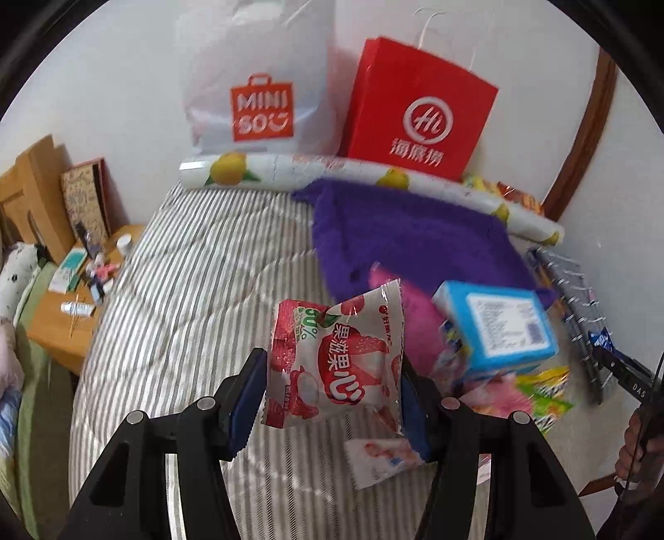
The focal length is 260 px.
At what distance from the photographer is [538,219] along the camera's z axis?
43.2cm

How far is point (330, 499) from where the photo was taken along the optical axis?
0.141 meters

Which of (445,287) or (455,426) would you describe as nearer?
(455,426)

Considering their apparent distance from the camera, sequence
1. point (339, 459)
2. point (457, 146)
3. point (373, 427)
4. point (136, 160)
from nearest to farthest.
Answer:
point (339, 459) → point (373, 427) → point (457, 146) → point (136, 160)

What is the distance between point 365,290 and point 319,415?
0.445 ft

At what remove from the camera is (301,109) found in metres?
0.285

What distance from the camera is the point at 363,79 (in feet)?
0.940

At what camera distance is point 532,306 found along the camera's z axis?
0.745 ft

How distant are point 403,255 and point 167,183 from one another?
53.4cm

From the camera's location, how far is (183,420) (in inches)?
2.40

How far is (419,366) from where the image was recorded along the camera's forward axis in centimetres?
16.5

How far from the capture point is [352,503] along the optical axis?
0.461 feet

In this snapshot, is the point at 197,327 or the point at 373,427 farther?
the point at 197,327

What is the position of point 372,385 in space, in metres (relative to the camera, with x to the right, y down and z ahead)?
(0.019, 0.041, 0.101)

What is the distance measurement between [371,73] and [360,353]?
372 millimetres

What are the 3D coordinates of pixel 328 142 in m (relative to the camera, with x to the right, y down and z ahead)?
(0.002, -0.234, 0.362)

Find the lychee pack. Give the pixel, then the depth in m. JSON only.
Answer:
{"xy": [336, 366], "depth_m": 0.108}

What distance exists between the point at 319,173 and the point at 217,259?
0.186 meters
